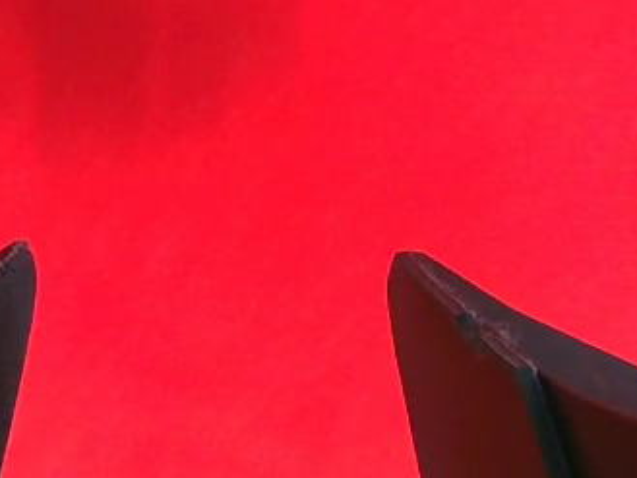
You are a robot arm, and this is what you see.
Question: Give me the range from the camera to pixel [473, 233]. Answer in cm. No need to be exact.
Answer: 24

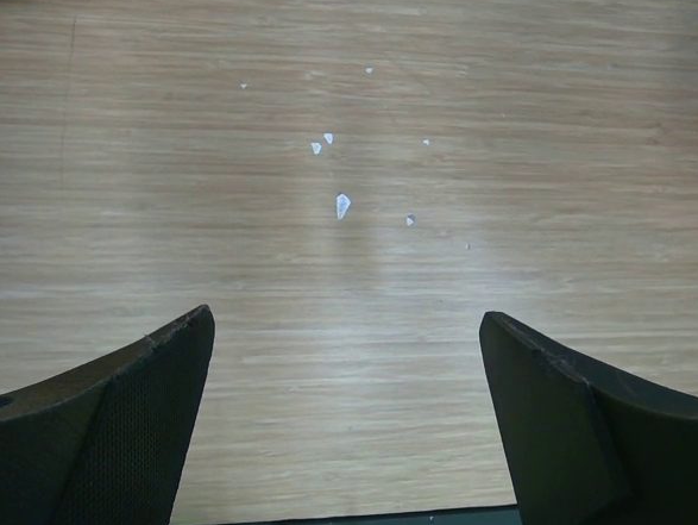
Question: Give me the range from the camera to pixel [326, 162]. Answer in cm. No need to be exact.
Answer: 31

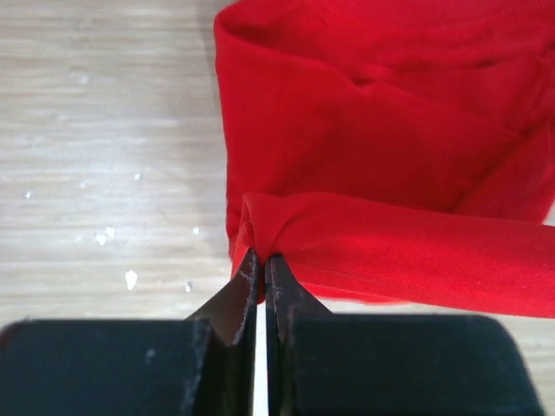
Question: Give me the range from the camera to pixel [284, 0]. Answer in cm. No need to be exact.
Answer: 22

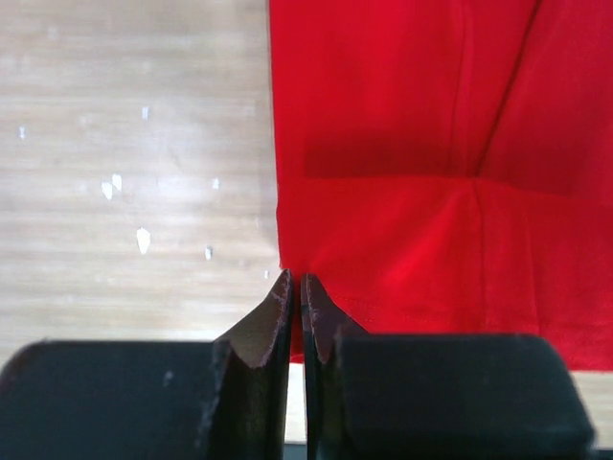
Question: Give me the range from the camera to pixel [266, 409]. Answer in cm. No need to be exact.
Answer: 5

